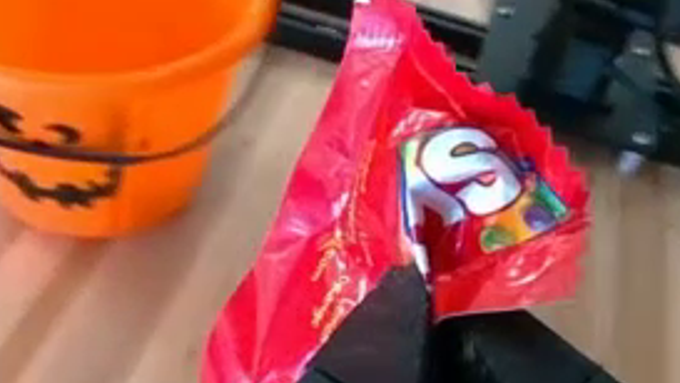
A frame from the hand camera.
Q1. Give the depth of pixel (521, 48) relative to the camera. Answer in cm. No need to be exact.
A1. About 56 cm.

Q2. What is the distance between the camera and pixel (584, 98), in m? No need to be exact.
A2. That's 0.53 m.

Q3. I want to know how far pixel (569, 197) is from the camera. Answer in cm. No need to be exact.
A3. Depth: 10 cm.

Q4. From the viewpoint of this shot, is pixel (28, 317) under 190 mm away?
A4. No.

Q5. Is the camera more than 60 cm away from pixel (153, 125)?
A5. No.

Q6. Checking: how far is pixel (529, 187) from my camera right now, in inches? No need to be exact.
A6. That's 4 in.

